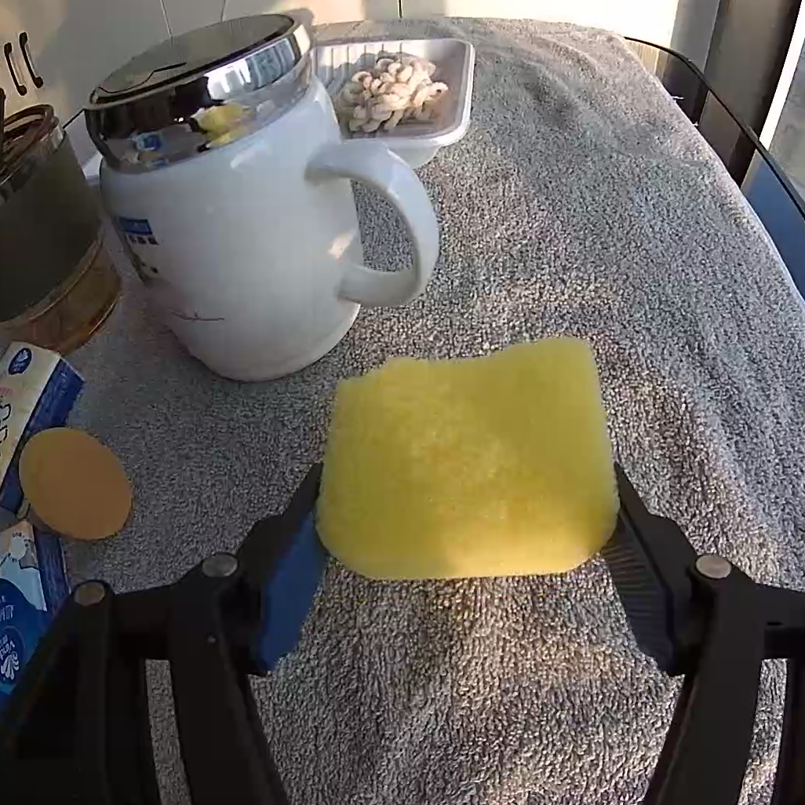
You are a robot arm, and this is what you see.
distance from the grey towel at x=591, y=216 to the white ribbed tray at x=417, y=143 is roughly 9.7 cm
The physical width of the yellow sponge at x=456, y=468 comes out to 6.4 cm.
